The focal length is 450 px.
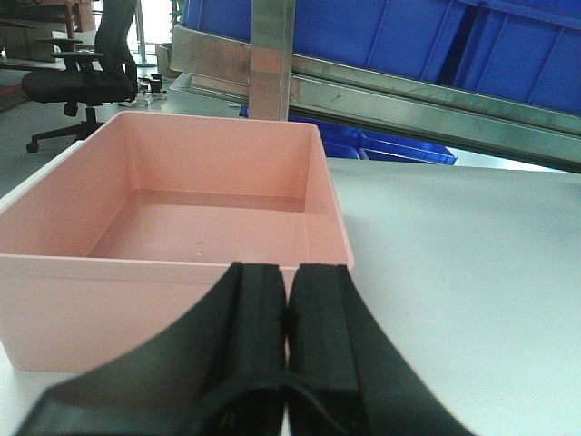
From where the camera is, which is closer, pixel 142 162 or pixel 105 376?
pixel 105 376

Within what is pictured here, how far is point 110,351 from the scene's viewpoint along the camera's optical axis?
30.7 centimetres

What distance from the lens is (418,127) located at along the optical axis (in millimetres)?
789

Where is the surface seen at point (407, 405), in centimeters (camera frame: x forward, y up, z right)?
(6.4, -2.9, 1.8)

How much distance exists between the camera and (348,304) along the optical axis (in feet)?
0.30

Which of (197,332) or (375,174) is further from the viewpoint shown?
(375,174)

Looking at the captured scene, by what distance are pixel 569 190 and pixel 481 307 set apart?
0.37 meters

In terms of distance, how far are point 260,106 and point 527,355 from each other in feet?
1.68

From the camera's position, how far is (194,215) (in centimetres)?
50.1

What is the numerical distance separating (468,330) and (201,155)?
340mm

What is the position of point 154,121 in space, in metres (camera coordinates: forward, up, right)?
(0.526, 0.089, -0.148)

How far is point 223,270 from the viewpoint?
10.65 inches

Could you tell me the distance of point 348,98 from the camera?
0.76m

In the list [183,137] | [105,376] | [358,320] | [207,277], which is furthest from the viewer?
[183,137]

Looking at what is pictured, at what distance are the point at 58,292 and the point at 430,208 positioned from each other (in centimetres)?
44.4

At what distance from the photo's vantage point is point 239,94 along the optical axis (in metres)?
0.77

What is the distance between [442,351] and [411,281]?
0.09m

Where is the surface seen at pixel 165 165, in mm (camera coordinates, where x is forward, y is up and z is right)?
(548, 38, -141)

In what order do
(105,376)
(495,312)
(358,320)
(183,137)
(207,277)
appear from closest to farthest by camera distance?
(105,376)
(358,320)
(207,277)
(495,312)
(183,137)

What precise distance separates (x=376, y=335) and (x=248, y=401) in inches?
1.16

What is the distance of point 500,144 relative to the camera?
807 mm

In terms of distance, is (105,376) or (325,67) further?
(325,67)

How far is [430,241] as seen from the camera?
498 mm
